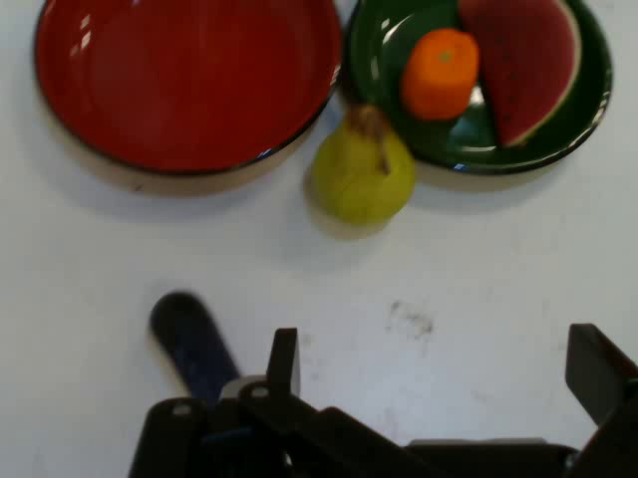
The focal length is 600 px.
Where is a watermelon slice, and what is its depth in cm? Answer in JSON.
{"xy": [528, 39], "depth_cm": 50.2}
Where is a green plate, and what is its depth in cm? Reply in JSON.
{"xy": [386, 30], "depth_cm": 53.6}
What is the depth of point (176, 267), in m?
0.455
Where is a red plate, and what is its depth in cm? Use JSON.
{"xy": [177, 87], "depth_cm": 50.6}
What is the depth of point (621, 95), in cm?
53.5
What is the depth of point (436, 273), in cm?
46.5
